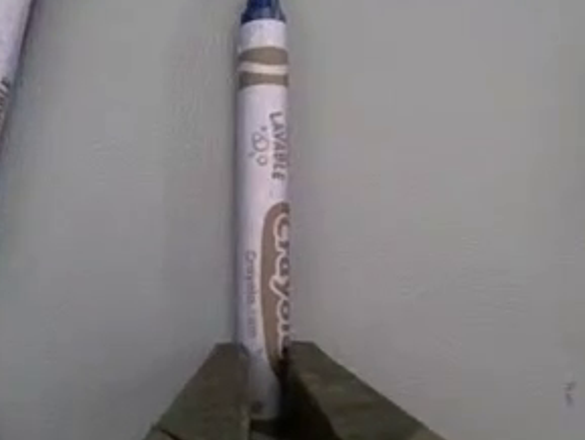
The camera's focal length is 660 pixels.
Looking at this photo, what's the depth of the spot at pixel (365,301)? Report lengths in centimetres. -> 11.9
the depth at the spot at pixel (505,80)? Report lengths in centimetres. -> 13.3
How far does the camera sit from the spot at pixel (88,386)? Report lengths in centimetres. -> 10.3
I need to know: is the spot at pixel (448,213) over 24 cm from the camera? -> No.
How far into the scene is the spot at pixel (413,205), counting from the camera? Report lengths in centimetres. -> 12.4
